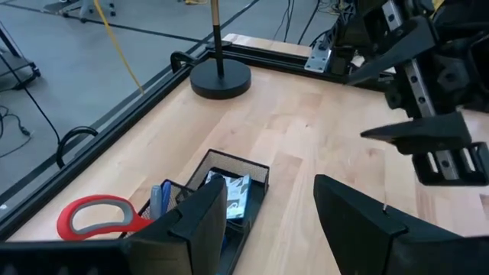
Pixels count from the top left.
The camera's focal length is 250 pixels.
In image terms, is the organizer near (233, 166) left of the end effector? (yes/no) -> yes
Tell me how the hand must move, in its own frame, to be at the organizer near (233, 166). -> 32 mm left, 122 mm down, 266 mm forward
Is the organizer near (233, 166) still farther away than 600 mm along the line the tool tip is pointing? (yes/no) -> no
